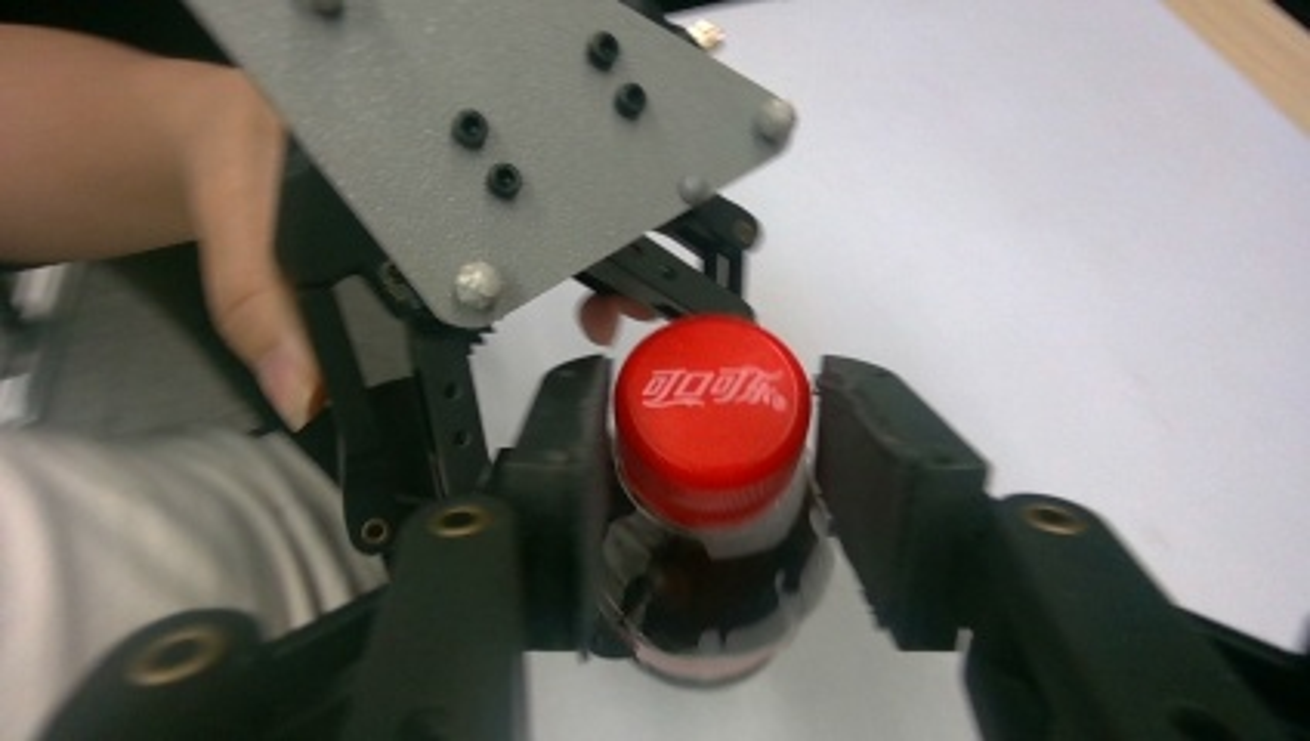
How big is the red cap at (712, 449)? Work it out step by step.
Actual size ≈ 3.0 cm
Endpoints: (712, 316), (712, 526)
Apparent size = 526 − 316 = 210 px
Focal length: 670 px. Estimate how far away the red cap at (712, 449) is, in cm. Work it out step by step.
Distance = focal length × actual size ÷ apparent size = 670 × 3.0 ÷ 210 = 9.6 cm
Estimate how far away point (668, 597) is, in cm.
12.6
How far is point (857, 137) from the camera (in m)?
0.403
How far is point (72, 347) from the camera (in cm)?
114.8
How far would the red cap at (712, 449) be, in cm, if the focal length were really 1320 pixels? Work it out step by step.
Distance = focal length × actual size ÷ apparent size = 1320 × 3.0 ÷ 210 = 18.9 cm
